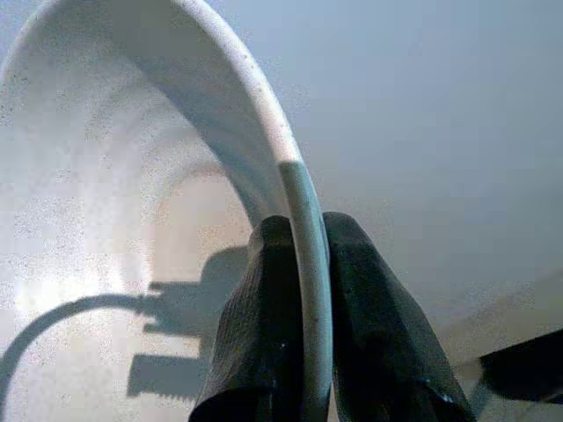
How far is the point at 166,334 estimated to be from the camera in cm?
14.6

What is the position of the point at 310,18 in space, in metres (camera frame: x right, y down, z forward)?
(0.015, -0.097, 0.183)

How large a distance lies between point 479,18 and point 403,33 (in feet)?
0.118

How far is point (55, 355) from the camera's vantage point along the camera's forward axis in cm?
14.6

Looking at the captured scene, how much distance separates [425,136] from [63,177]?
0.216 metres

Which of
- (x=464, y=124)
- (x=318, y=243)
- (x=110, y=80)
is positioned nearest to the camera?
(x=318, y=243)

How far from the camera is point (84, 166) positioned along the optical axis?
0.150m

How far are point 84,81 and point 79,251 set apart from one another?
0.073m

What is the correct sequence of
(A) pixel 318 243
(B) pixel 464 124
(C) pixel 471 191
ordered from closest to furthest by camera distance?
(A) pixel 318 243, (B) pixel 464 124, (C) pixel 471 191

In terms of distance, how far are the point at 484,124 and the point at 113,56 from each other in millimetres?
219

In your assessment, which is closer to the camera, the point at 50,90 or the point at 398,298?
the point at 398,298

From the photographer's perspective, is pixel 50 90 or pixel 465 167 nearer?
pixel 50 90

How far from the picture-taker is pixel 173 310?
146mm

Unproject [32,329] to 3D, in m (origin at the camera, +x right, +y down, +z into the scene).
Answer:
(-0.103, 0.051, 0.148)

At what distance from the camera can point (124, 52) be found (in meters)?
0.117

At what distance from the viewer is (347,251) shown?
0.232ft

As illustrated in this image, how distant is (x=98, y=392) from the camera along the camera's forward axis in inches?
5.62

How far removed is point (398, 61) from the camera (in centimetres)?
20.0

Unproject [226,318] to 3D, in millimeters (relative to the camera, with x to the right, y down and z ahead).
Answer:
(-10, 21, 67)

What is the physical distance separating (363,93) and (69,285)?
189 mm

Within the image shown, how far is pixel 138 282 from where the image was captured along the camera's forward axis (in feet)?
0.503

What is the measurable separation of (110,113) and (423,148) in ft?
0.669

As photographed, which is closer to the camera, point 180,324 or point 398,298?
point 398,298
